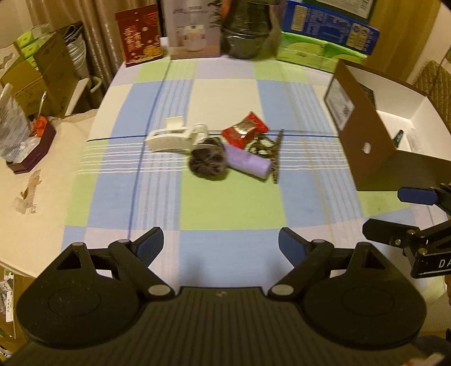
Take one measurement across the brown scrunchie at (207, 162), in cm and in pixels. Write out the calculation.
Real size ~ 5.5 cm
Opposite edges: (188, 163), (225, 154)
Size in the image = sqrt((225 - 188)**2 + (163 - 154)**2) = 38 px
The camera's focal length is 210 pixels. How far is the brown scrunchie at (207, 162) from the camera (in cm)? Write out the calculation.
Distance = focal length * real size / size in the image = 210 * 5.5 / 38 = 30.4 cm
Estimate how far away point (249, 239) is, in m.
0.265
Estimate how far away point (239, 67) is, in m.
0.465
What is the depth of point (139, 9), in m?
0.328
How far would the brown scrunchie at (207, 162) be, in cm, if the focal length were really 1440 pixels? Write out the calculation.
Distance = focal length * real size / size in the image = 1440 * 5.5 / 38 = 208.4 cm
